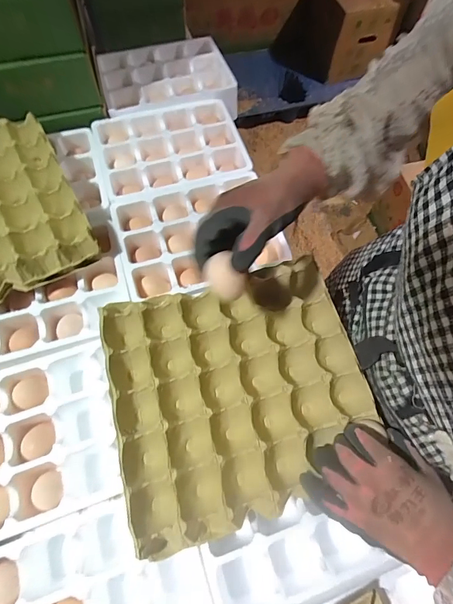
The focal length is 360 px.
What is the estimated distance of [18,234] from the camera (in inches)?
19.63

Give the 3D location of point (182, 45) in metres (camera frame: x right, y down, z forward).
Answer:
(-0.097, -0.568, 0.801)

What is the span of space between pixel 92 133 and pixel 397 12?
2.119 m

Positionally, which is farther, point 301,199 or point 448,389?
point 301,199

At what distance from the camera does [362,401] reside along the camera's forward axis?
419mm

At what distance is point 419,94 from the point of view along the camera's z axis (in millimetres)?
340

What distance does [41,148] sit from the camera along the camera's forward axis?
1.875 feet

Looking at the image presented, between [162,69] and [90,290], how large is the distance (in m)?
0.554

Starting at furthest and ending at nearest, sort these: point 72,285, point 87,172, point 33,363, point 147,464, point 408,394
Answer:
point 87,172
point 72,285
point 33,363
point 147,464
point 408,394

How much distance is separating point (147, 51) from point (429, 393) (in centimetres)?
85.4

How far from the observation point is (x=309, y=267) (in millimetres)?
492

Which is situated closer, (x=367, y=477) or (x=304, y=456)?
(x=367, y=477)

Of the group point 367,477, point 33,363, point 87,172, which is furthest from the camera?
point 87,172

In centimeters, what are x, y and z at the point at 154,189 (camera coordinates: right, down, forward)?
(-11.6, -18.3, 59.5)

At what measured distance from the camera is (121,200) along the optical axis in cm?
58.2

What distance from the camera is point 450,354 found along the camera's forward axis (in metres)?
0.228

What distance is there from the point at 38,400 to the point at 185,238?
310mm

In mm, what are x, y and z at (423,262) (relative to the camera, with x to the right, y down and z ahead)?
(139, -28, 248)

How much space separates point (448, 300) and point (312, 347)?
232 millimetres

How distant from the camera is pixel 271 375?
17.53 inches

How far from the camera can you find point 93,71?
1.982 feet

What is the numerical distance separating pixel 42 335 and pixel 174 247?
0.230 m

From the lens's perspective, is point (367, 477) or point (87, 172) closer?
point (367, 477)
